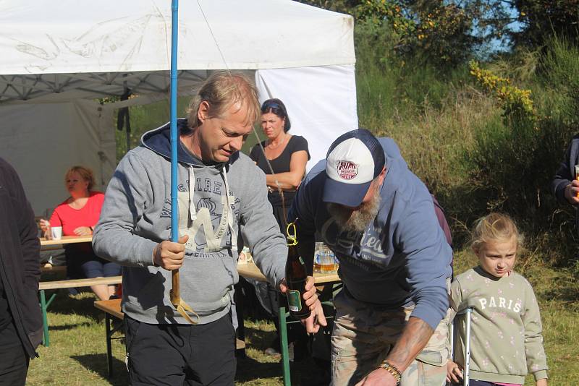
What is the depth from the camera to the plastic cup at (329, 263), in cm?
546.9
